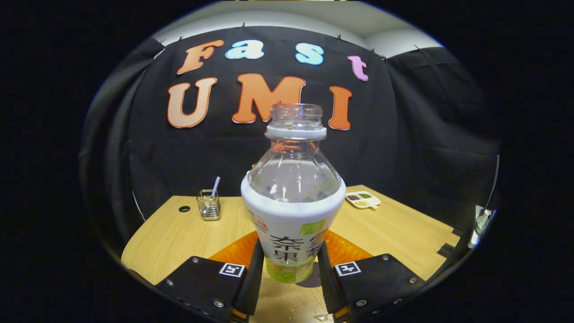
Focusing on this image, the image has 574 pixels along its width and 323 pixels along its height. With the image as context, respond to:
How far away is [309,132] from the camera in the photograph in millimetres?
72

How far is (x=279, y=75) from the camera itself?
2.078 ft

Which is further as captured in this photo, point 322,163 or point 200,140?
point 200,140

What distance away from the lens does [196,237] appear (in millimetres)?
333

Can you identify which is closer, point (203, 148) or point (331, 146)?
point (203, 148)

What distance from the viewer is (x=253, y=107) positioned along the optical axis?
62.7 centimetres

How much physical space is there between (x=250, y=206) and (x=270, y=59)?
2.890 ft

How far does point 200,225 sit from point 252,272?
1.483 ft

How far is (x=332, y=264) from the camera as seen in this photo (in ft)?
0.25

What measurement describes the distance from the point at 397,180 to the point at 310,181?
1.30 m

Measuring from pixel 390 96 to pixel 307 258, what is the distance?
1424 mm

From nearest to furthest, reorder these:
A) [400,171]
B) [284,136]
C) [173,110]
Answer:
[284,136] < [173,110] < [400,171]

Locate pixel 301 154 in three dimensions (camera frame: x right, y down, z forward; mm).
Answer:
(6, -8, 78)

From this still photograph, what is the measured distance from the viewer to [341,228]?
44.5 cm

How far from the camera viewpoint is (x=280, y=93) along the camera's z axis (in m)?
0.65

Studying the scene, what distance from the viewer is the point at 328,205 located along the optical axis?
0.07 meters

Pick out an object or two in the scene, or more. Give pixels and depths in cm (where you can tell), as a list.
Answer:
- small clear square cup (209, 205)
- small white tray (363, 199): 63.3 cm
- wooden table (404, 233): 35.7 cm
- clear plastic bottle (293, 179)

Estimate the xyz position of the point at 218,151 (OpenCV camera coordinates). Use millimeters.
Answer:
(-339, -86, 628)
